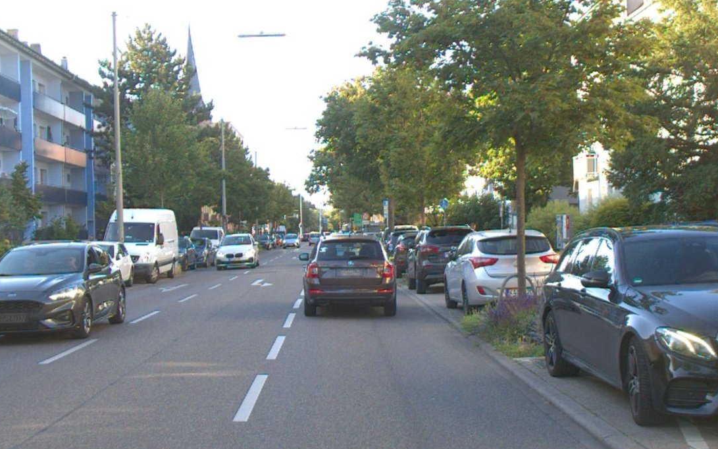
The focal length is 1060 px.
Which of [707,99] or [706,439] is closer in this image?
[706,439]

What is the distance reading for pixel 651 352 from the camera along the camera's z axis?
26.2ft

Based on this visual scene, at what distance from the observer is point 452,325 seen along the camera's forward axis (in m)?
17.2

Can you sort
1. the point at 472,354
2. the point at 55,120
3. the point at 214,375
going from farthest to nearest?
the point at 55,120 > the point at 472,354 > the point at 214,375

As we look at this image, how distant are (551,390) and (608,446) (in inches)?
96.9

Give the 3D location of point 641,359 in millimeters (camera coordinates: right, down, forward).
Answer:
(2160, 981, 8107)

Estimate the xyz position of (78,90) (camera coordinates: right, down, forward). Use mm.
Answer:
(-21010, -9580, 79816)

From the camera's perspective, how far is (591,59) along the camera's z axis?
53.4 feet

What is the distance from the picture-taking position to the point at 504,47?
1680cm

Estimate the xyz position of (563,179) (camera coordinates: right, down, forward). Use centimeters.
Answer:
(1219, -257, 6330)

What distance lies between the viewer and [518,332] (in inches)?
572

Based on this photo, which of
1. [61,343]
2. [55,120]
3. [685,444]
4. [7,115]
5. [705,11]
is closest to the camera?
[685,444]

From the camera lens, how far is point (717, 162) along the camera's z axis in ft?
80.6

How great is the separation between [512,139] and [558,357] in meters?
6.37

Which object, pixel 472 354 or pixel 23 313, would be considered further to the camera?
pixel 23 313

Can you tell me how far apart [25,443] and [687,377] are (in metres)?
4.87

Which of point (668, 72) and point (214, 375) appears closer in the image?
point (214, 375)

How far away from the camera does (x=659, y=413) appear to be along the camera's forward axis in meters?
7.98

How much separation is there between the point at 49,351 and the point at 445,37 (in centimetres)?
703

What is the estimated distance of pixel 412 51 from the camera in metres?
16.4

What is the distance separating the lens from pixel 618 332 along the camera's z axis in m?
8.65

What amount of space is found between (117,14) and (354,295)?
21.5 meters

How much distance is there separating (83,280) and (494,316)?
6410 millimetres
